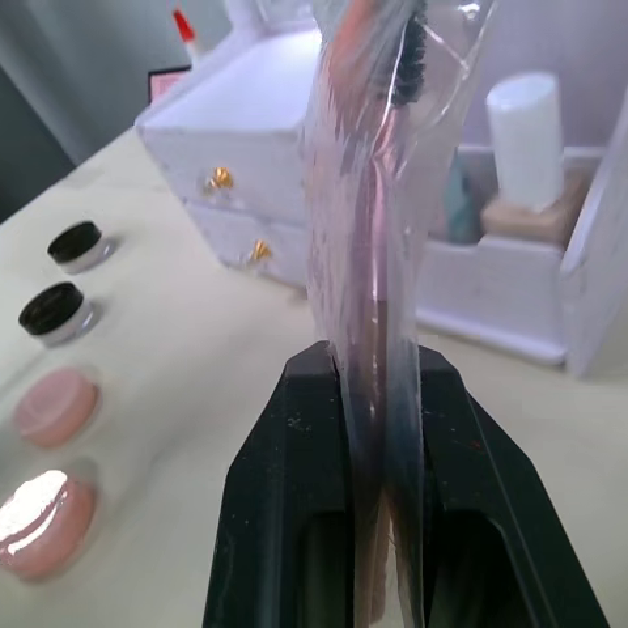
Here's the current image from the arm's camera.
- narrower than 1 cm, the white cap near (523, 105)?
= no
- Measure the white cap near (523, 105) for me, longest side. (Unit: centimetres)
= 4.9
